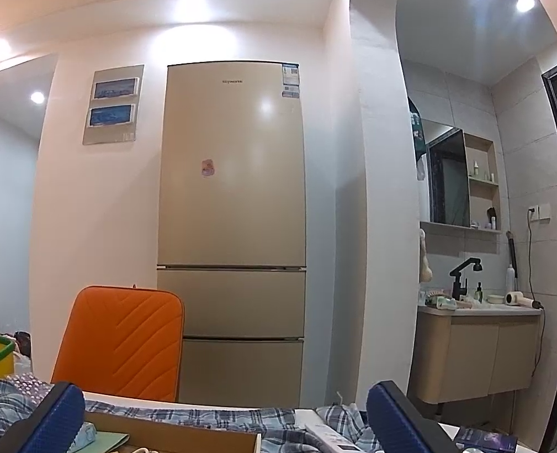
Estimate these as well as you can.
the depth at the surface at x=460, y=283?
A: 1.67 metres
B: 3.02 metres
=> A
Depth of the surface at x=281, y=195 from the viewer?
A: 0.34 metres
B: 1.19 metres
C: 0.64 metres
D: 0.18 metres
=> B
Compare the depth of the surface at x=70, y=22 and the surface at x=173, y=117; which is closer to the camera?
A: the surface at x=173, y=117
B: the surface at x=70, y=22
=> A
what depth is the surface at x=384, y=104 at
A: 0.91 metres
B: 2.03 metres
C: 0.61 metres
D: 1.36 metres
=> D
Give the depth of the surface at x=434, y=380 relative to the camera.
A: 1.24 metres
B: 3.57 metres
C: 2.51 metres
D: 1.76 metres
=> A
